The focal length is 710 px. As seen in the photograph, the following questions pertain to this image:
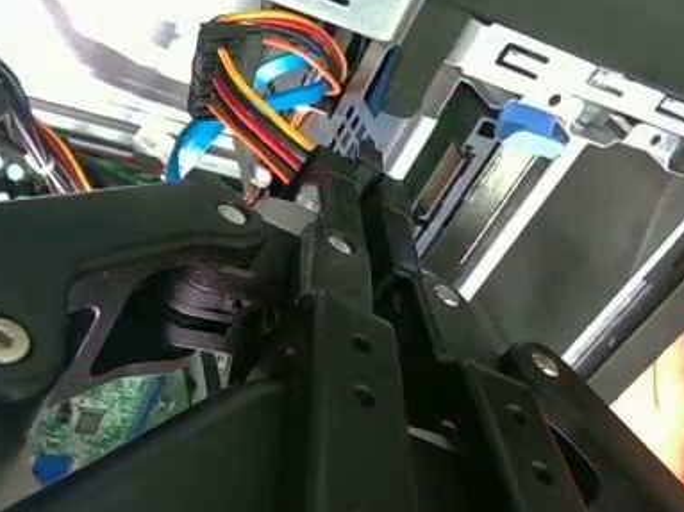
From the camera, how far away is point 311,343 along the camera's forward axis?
90 millimetres

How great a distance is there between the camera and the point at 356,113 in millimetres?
221

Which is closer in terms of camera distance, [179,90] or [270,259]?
[270,259]

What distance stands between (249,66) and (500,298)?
0.154 meters

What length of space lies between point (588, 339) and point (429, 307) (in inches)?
4.63

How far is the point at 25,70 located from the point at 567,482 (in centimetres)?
28.3

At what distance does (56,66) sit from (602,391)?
0.251 meters

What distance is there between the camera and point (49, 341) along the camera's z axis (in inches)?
2.88

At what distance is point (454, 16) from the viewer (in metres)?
0.141

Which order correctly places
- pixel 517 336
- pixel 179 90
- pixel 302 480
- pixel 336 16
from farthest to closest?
pixel 179 90, pixel 517 336, pixel 336 16, pixel 302 480

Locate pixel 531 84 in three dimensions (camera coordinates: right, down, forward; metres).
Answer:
(0.041, -0.038, 0.156)

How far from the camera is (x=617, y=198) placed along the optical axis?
0.771 ft

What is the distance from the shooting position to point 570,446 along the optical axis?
0.113m

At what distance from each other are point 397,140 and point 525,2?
0.202ft

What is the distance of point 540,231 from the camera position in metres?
0.274

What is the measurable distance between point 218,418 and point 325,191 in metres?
0.068

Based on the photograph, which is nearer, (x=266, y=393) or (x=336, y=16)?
(x=266, y=393)

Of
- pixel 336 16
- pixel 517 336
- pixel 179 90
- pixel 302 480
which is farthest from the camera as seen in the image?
pixel 179 90

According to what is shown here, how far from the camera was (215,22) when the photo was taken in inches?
6.52

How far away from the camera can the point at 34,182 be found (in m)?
0.308

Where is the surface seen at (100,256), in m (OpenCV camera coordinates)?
(-0.031, 0.000, 0.089)

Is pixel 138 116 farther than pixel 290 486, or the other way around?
pixel 138 116

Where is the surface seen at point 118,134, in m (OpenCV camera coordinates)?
(-0.104, -0.057, 0.323)
